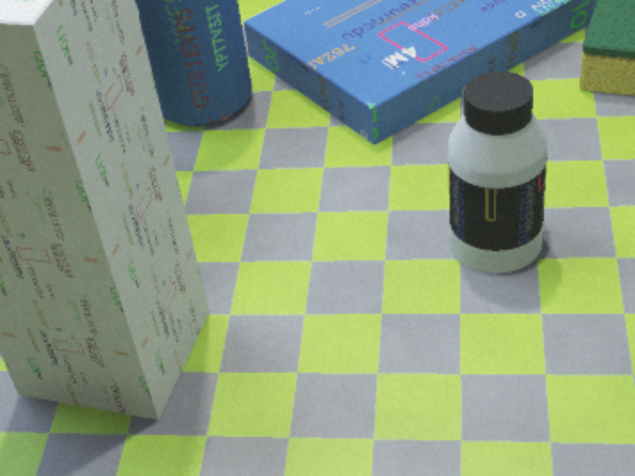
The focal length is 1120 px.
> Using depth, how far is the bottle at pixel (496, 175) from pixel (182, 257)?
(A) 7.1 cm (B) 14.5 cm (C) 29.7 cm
(B)
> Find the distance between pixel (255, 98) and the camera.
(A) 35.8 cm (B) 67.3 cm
(B)
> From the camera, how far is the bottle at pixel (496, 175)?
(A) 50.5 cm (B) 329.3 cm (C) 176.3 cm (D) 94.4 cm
(A)
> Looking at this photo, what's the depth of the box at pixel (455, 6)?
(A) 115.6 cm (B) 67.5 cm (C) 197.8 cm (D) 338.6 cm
(B)
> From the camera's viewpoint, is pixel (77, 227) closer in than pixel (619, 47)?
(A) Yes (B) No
(A)
